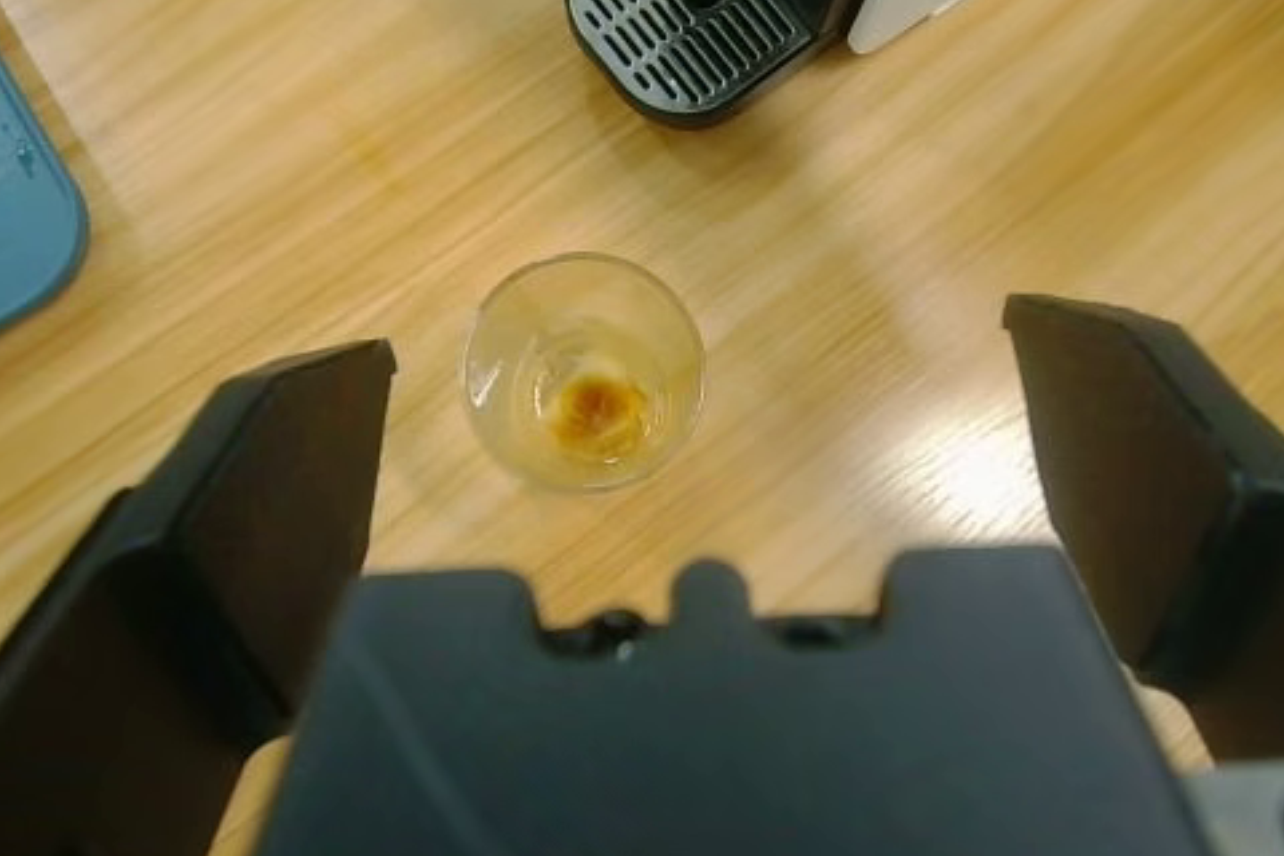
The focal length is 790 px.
the tumbler seen at <584, 370> distance to camera: 314 mm
the tumbler seen at <584, 370> width across: 94 mm
